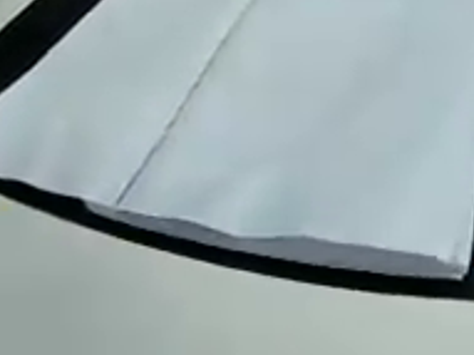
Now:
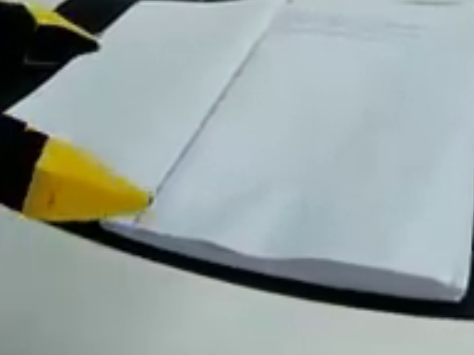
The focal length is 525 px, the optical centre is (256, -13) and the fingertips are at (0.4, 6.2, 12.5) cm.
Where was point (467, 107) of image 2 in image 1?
[470, 58]
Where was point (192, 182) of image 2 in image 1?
[177, 157]
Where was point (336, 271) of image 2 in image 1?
[327, 250]
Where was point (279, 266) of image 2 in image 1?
[268, 246]
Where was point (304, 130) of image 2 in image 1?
[295, 94]
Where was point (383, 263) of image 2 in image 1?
[375, 241]
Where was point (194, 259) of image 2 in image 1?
[186, 241]
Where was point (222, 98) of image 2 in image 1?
[210, 65]
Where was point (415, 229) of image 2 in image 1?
[411, 201]
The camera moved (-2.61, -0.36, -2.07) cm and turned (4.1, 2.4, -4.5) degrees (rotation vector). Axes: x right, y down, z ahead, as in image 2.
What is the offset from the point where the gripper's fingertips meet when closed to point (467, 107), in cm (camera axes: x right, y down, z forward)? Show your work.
In image 1: (470, 58)
Lens distortion: too large to triangulate
Depth ~ 32.3 cm
Right of the camera ~ 14.0 cm
Down from the camera ~ 8.0 cm
From the fingertips = (right, down, depth) - fingertips = (14.0, 8.0, 32.3) - (0.4, 6.2, 12.5) = (13.6, 1.8, 19.8) cm
Would closing now pinch that exact spot? no
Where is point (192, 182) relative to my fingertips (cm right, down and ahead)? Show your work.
In image 1: (177, 157)
Lens distortion: significant, but it mostly cancels in the depth
Corrected for the turn = (177, 157) rotated by (-4.1, -2.4, 4.5) degrees = (137, 193)
Parallax in x = 137 - 192 = -55 px
Pixels from centre = 137 - 256 = -119 px
Depth = (focal length * move right - pixels from centre * move ahead) / parallax = (525 * (-2.61) - (-119) * (-2.07)) / (-55) = (-1370.25 - 246.33) / (-55) = -1616.58 / (-55) = 29.4 cm
Right of the camera ~ -3.8 cm
Down from the camera ~ 11.6 cm
From the fingertips = (right, down, depth) - fingertips = (-3.8, 11.6, 29.4) - (0.4, 6.2, 12.5) = (-4.2, 5.4, 16.9) cm
Would closing now pinch that exact spot? no
